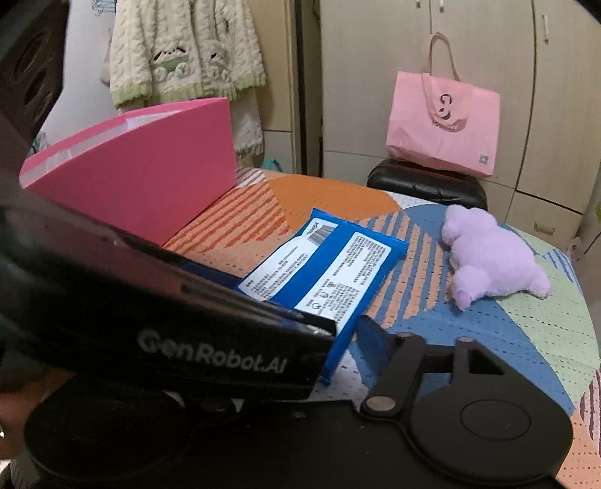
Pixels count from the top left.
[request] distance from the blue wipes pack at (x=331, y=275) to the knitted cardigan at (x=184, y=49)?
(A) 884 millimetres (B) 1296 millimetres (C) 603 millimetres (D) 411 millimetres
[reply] A
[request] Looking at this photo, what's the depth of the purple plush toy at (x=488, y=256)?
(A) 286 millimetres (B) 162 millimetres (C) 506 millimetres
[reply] B
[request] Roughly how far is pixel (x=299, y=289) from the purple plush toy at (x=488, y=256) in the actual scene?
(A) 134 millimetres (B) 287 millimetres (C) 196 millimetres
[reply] A
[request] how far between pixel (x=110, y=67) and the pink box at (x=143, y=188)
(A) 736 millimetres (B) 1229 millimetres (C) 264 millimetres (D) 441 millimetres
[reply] A
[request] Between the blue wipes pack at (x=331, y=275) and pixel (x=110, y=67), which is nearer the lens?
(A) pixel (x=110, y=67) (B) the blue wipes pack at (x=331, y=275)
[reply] B
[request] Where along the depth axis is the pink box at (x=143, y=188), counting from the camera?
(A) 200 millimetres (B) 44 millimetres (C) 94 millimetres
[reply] A
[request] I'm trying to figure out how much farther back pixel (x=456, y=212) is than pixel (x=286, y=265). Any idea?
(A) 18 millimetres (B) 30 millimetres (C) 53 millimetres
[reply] B
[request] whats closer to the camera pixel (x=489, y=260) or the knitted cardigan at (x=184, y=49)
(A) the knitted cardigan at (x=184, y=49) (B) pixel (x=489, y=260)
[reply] B
